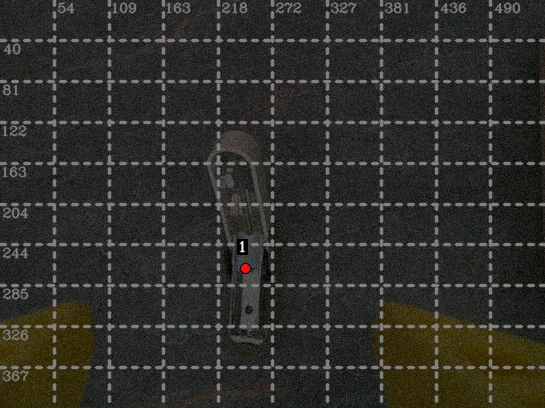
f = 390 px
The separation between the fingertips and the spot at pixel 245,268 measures 4.1 inches.
